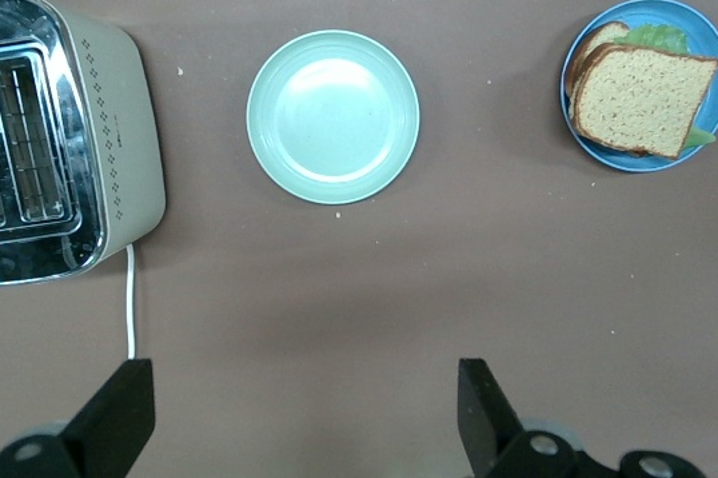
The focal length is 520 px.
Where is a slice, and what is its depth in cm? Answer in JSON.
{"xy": [637, 98], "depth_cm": 55.2}
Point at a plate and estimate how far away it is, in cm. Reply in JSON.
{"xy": [331, 104], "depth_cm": 61.0}
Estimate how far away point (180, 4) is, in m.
0.602
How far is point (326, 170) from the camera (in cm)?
61.8
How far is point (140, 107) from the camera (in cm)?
56.6
